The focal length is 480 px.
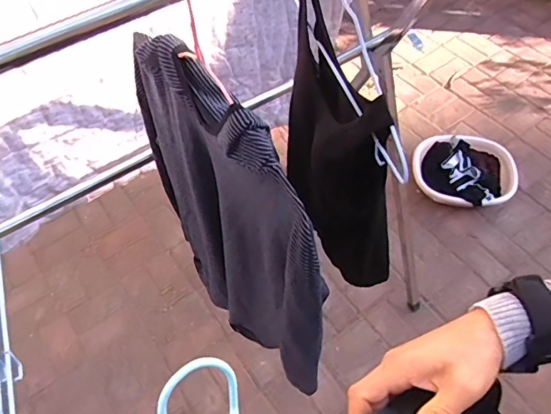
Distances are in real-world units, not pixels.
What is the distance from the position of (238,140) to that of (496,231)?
51.47 inches

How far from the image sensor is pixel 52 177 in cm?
106.9

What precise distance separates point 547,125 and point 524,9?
64.0 cm

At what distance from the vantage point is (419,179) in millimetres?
1641

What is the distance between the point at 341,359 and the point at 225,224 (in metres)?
0.83

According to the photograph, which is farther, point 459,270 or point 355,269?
point 459,270

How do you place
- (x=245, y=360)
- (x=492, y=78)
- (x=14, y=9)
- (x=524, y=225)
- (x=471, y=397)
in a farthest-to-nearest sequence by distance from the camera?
(x=492, y=78)
(x=524, y=225)
(x=245, y=360)
(x=14, y=9)
(x=471, y=397)

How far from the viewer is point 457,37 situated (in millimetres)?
2055

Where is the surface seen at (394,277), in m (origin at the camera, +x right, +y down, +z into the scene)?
(0.373, 0.221, 1.502)

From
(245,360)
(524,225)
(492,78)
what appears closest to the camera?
(245,360)

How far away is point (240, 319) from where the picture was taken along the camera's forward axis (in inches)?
42.22

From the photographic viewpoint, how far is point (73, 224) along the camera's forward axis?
1.71 m

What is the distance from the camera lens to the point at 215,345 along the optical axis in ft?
4.74

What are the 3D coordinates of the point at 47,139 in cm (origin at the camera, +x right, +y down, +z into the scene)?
(-48.0, -14.2, 100.7)

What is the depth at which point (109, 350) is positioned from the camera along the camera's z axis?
4.837 feet

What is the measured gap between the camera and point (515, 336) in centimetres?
34.4

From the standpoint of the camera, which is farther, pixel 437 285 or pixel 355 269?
pixel 437 285

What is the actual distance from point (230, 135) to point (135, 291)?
116.1 cm

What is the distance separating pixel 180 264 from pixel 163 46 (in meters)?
1.09

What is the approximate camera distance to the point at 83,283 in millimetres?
1584

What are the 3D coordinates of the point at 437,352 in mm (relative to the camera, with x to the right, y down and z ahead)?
(115, 103, 338)

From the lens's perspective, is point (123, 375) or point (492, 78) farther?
point (492, 78)

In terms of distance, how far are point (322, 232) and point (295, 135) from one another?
0.21 meters
